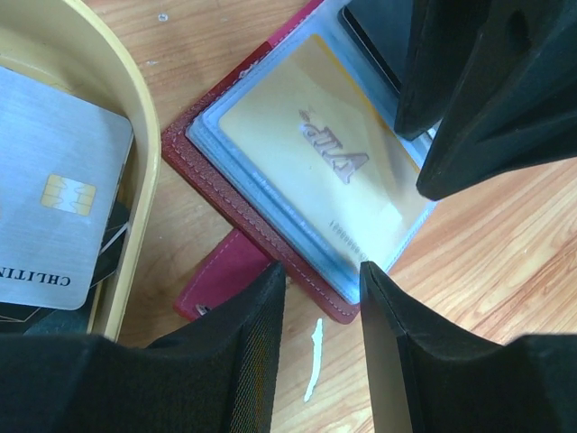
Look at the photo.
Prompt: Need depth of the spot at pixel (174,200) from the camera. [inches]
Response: Around 5.5 in

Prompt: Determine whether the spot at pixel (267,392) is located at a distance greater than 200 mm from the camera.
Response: No

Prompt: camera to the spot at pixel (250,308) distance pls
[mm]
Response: Around 96 mm

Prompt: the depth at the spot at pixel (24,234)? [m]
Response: Around 0.098 m

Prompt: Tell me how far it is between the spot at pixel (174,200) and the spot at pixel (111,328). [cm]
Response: Around 5.7 cm

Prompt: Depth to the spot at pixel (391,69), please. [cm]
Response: Around 16.0 cm

